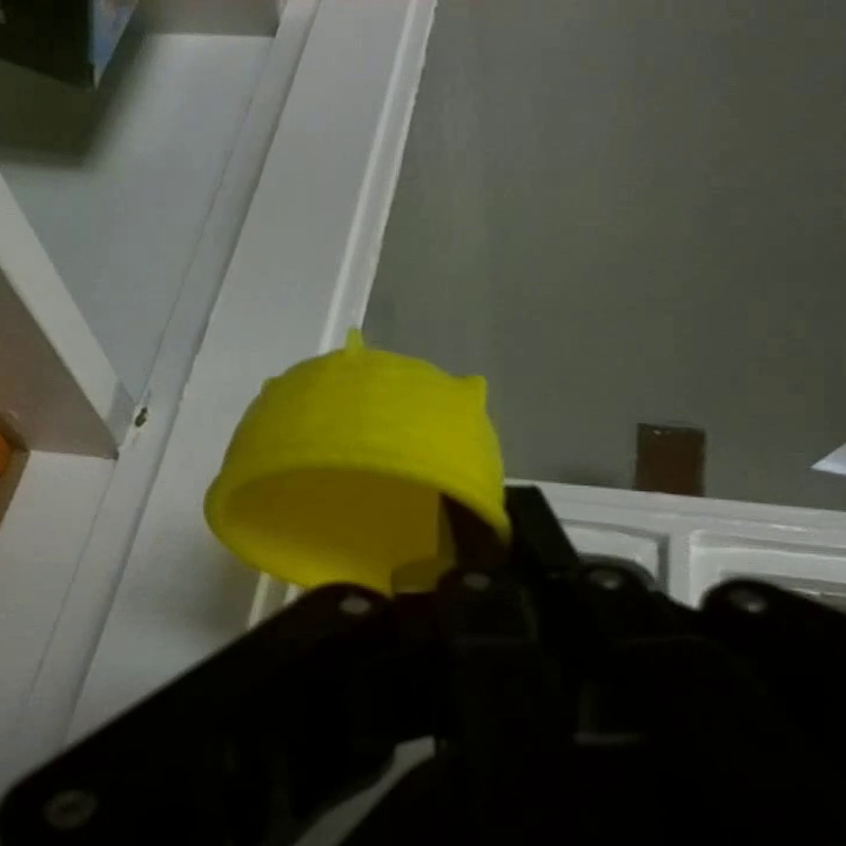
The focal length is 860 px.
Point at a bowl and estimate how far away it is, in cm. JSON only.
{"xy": [358, 410], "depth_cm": 14.4}
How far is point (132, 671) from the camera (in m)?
0.280
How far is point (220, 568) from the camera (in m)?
0.296
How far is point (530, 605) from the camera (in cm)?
13.7
